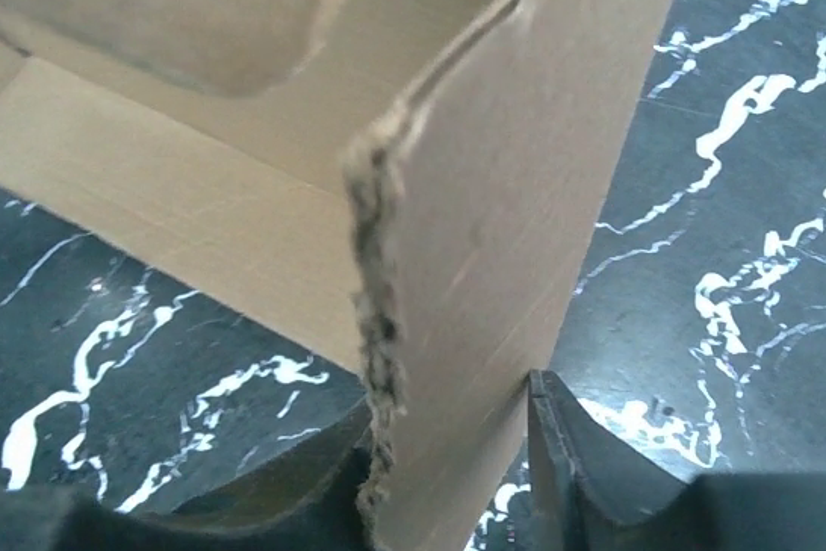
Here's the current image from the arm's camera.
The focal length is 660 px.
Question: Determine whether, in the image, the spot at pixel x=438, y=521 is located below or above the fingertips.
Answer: Below.

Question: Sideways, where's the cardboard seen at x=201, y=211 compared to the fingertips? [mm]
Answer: Left 111 mm.

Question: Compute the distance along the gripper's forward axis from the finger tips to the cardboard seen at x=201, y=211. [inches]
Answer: Roughly 4.6 in.

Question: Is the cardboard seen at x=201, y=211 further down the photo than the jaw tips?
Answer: No.

